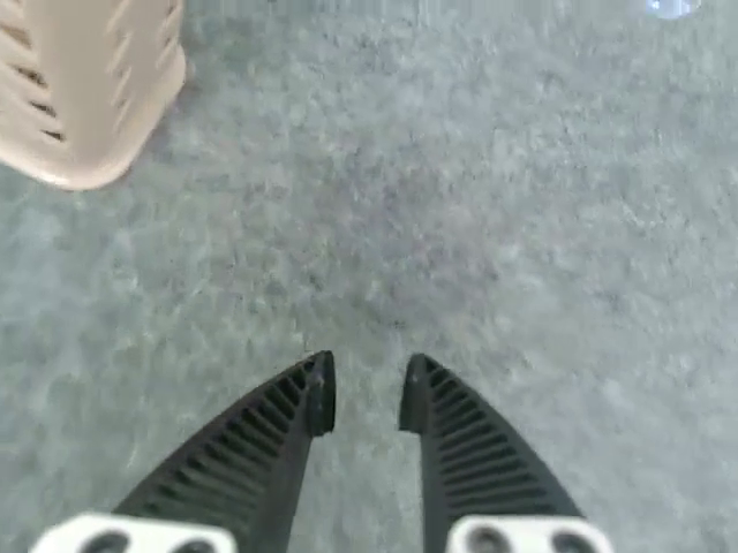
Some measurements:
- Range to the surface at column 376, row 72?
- I'd say 9.1in.
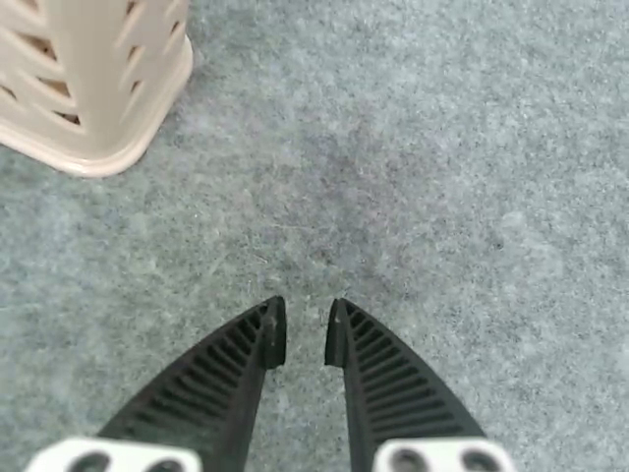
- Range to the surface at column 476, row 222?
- I'd say 7.8in.
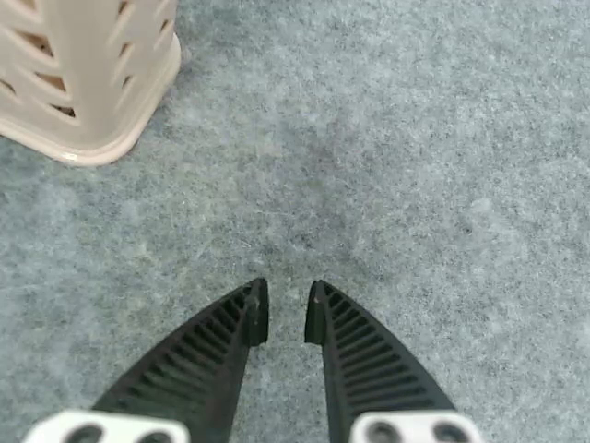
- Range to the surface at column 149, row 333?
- I'd say 5.6in.
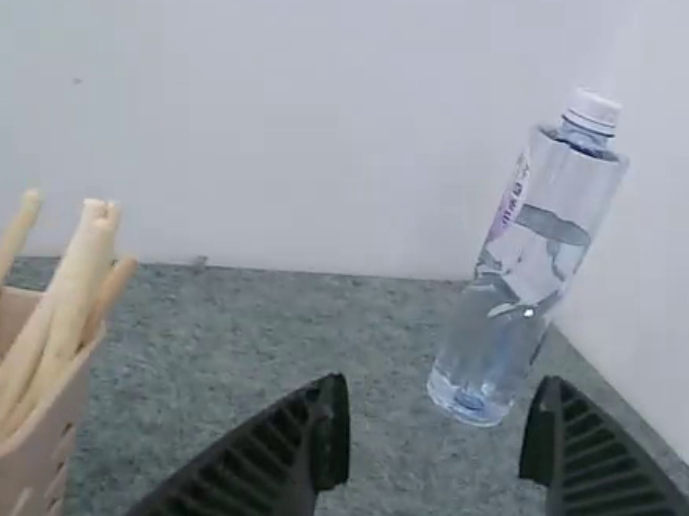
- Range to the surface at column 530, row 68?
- I'd say 23.4in.
